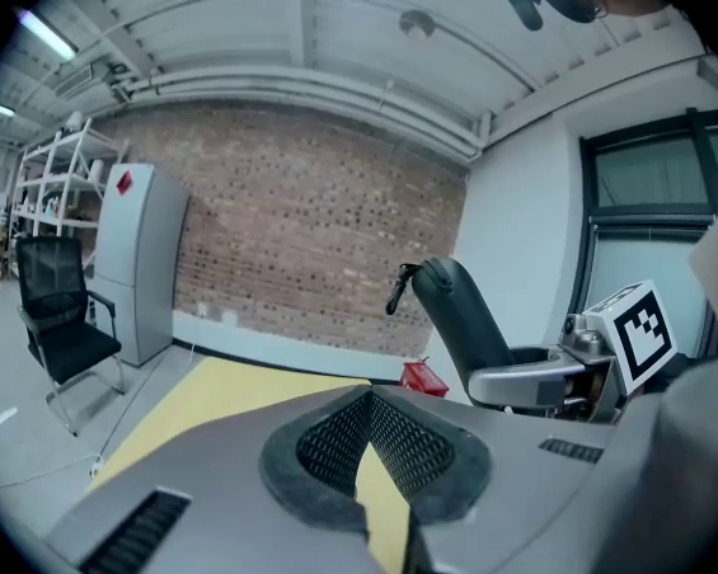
Input: Find which of the point at 239,400 and the point @ 460,325 lies farther from the camera. Answer in a sentence.
Output: Between the point at 239,400 and the point @ 460,325, the object deeper in the scene is the point at 239,400.
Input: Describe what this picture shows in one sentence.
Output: A wide-angle view past a gripper's jaws shows a yellow surface, another robotic gripper, a black office chair, a tall grey fridge-like cabinet and white shelves in a room with a brick wall.
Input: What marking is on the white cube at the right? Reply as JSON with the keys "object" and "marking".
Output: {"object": "white cube", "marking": "black and white square fiducial marker"}
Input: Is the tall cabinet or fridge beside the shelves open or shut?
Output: Shut
